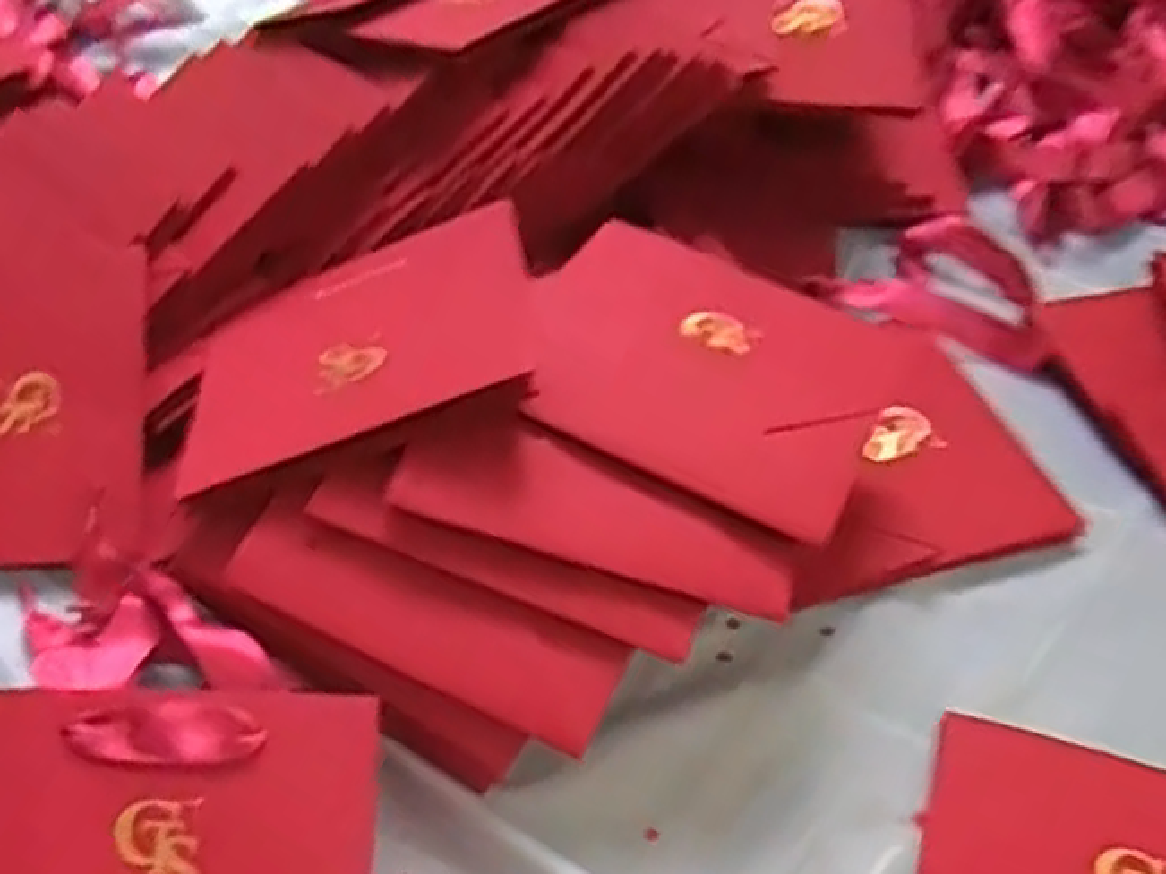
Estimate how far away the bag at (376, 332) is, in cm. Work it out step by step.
Opposite edges: (193, 408), (531, 280)
Physical size ~ 14.2 cm
Size in pixels = sqrt((531 - 193)**2 + (408 - 280)**2) = 361 px
Focal length ~ 1160 px
Depth = focal length * physical size / size in pixels = 1160 * 14.2 / 361 = 45.6 cm
